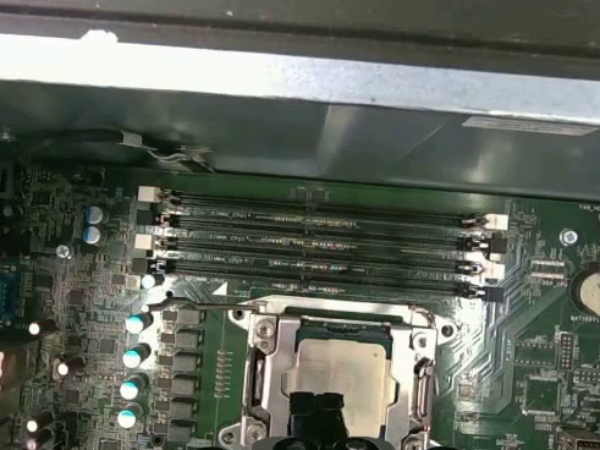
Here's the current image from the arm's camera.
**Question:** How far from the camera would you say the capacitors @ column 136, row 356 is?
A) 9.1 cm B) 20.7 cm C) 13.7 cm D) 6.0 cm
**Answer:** B)

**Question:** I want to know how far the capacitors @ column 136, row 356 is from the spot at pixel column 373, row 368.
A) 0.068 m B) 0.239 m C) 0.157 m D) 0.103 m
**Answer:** D)

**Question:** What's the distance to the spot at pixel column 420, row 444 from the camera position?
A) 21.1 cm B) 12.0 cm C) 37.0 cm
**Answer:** A)

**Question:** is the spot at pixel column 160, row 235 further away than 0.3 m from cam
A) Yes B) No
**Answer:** B)

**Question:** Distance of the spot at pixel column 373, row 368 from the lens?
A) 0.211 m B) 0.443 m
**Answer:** A)

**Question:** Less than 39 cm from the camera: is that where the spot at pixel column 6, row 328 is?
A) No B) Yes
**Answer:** B)

